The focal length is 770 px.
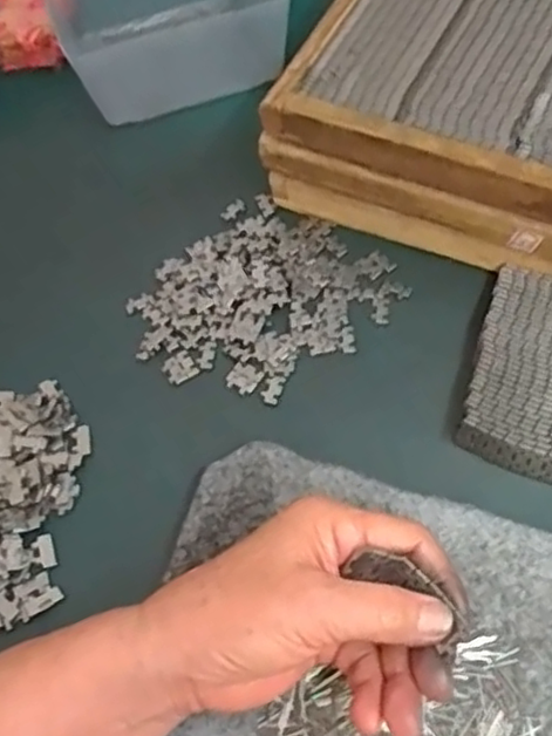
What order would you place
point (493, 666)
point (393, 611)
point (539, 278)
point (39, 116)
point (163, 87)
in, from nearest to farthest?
1. point (393, 611)
2. point (493, 666)
3. point (539, 278)
4. point (163, 87)
5. point (39, 116)

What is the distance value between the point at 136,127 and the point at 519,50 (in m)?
0.277

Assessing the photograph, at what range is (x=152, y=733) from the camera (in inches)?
11.99

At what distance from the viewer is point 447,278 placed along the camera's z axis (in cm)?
46.8

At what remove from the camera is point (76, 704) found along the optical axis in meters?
0.290

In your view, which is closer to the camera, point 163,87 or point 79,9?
point 163,87

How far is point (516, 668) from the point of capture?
0.334 m

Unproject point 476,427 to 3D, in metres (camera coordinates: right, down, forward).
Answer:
(0.104, 0.031, 0.392)

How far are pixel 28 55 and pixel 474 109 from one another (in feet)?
1.157

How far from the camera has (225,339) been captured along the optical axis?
0.456m

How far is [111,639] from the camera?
293 mm

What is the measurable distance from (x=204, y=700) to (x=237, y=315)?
0.229 meters

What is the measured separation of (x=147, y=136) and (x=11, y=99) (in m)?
0.111

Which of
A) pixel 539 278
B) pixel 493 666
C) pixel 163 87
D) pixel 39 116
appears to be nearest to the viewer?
pixel 493 666

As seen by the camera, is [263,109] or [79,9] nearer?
[263,109]

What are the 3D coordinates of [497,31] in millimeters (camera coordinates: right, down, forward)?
(130, -195, 457)

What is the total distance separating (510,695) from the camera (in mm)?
328

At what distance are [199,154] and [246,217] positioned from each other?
0.109 m

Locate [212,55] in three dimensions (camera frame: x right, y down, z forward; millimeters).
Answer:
(-40, -207, 537)

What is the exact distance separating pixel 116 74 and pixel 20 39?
12.4cm

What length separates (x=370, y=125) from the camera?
1.411 ft

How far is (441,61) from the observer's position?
1.472 feet
